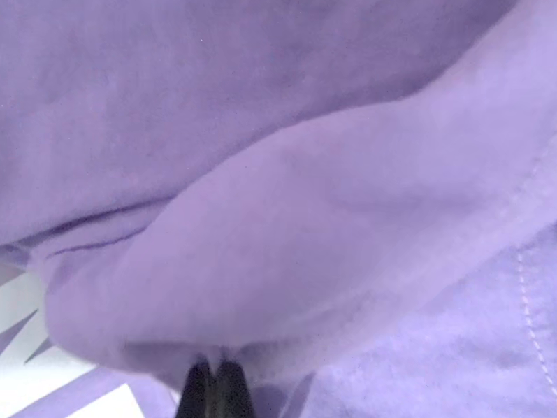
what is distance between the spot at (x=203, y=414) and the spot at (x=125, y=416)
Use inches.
Going straight from the spot at (x=203, y=414) to the spot at (x=125, y=416) covers 2.1 inches.
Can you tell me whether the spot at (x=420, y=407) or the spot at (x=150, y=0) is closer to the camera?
Between the spot at (x=420, y=407) and the spot at (x=150, y=0), the one more in the foreground is the spot at (x=150, y=0).
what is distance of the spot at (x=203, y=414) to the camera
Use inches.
The z-distance from the camera to the spot at (x=203, y=414) is 3.3 inches.
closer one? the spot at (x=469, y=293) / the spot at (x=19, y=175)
Of the spot at (x=469, y=293) and the spot at (x=19, y=175), the camera is closer to the spot at (x=19, y=175).
